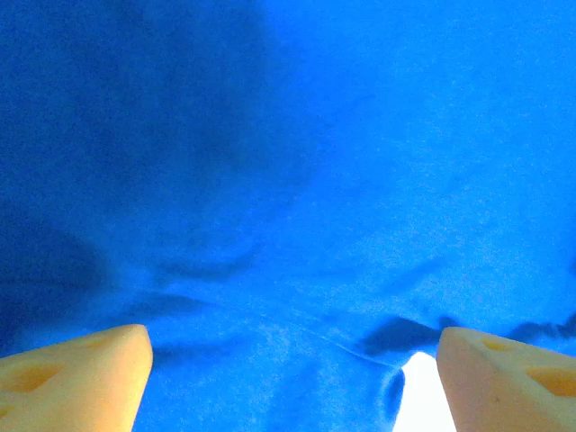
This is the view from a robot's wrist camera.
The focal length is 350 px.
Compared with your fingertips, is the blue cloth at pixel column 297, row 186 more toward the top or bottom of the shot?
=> top
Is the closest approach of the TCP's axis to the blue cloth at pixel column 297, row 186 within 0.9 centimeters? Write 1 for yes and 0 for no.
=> 0
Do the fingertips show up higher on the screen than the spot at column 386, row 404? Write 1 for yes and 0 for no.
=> 1
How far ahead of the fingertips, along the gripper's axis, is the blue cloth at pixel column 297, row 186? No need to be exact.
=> approx. 6 centimeters
